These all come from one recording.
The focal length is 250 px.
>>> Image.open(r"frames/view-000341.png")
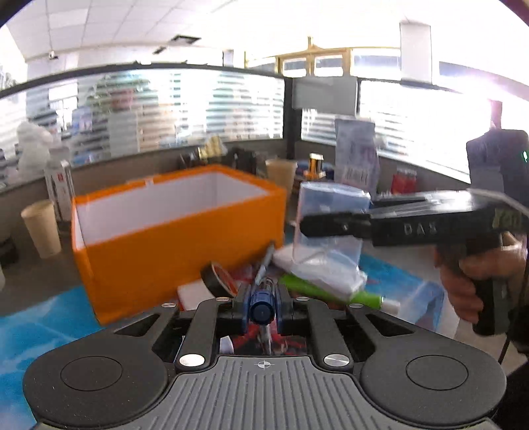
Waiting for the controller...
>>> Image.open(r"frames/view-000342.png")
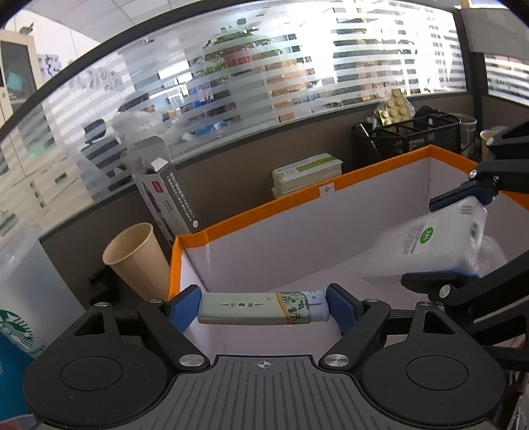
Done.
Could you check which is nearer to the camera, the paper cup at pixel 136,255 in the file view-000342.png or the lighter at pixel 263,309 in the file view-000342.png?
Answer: the lighter
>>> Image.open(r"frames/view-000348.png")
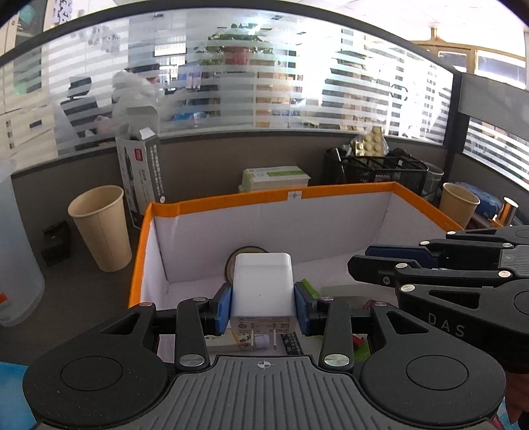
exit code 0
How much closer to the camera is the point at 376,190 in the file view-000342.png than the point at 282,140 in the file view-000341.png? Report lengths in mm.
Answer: 568 millimetres
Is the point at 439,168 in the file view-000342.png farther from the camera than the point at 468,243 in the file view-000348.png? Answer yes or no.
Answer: yes
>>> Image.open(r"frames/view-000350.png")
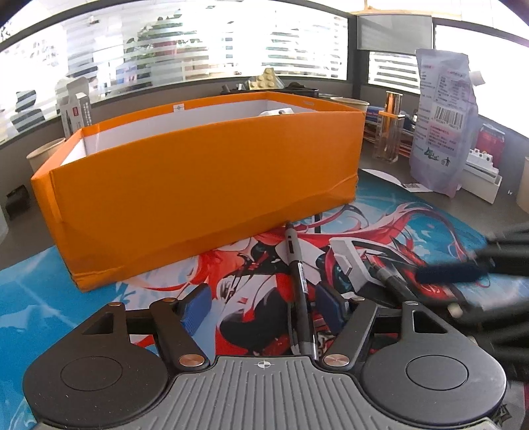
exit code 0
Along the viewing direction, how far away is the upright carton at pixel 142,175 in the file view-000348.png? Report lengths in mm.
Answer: around 281 millimetres
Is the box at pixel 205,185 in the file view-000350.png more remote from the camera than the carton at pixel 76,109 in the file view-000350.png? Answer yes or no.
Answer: no
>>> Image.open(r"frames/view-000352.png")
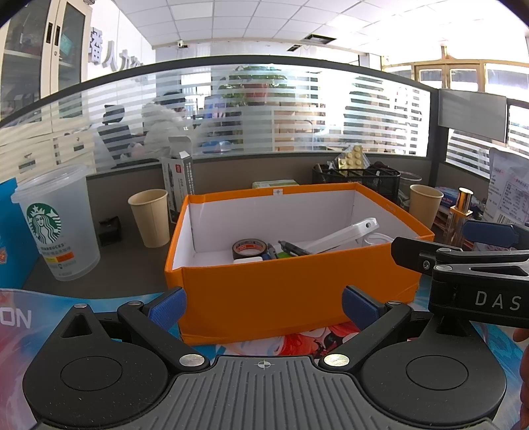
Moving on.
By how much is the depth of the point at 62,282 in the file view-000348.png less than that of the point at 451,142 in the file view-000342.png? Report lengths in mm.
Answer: 51 millimetres
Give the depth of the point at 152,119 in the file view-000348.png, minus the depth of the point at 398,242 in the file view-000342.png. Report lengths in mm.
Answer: 109 millimetres
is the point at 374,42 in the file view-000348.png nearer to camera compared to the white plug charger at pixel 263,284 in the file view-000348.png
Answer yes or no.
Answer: no
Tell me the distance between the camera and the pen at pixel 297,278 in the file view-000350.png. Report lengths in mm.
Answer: around 164 millimetres
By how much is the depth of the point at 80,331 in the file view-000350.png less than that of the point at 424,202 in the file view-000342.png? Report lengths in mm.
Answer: 195 millimetres
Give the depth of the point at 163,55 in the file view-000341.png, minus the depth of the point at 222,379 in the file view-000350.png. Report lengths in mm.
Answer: 3831 millimetres
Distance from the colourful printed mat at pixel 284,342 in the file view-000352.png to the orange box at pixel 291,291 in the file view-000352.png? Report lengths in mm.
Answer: around 70 millimetres
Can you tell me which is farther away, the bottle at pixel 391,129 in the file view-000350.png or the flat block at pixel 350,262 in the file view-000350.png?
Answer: the bottle
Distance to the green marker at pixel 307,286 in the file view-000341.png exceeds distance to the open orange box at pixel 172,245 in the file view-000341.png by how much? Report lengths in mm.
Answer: around 45 millimetres
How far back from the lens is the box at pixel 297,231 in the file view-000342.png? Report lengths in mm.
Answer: around 230 millimetres
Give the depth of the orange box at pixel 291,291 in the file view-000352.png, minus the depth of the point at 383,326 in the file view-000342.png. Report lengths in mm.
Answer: 136 millimetres
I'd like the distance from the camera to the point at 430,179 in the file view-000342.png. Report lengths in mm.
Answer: around 240 millimetres
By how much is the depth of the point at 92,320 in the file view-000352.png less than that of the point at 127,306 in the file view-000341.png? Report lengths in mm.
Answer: 167 millimetres
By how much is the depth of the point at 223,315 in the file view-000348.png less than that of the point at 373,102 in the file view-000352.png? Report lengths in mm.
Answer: 400 millimetres
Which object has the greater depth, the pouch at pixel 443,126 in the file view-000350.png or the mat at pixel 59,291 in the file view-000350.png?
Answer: the pouch
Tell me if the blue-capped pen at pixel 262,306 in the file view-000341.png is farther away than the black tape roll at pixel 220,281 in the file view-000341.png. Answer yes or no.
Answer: no
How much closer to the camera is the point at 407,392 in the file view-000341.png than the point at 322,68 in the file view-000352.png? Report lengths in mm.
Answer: 414 millimetres
